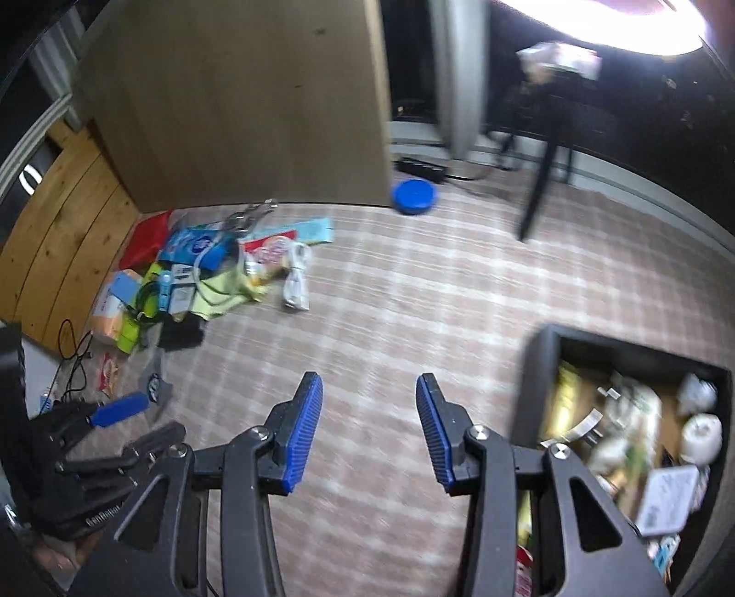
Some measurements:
For my depth test, please say which of pixel column 362, row 419 and pixel column 387, row 209 is the farther object.

pixel column 387, row 209

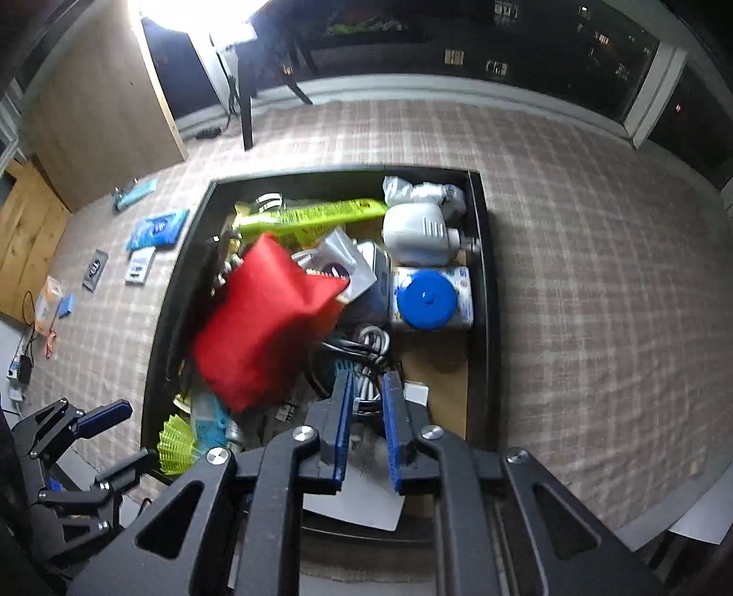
For my depth test, please say which of pixel column 325, row 137 and pixel column 516, row 232 is the farther object.

pixel column 325, row 137

